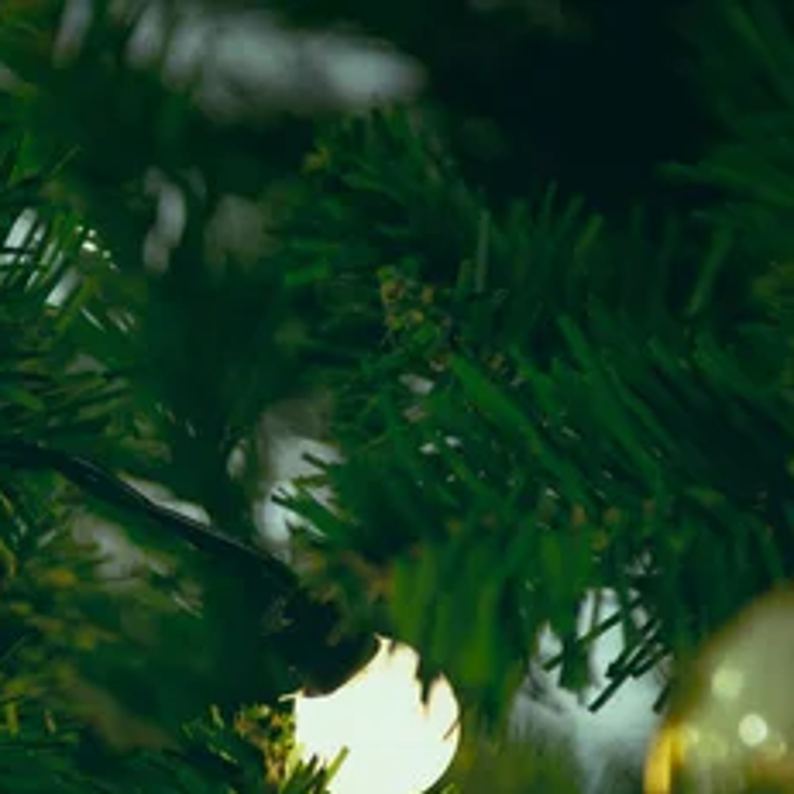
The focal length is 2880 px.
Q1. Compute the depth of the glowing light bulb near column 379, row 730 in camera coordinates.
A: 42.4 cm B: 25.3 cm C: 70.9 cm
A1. A

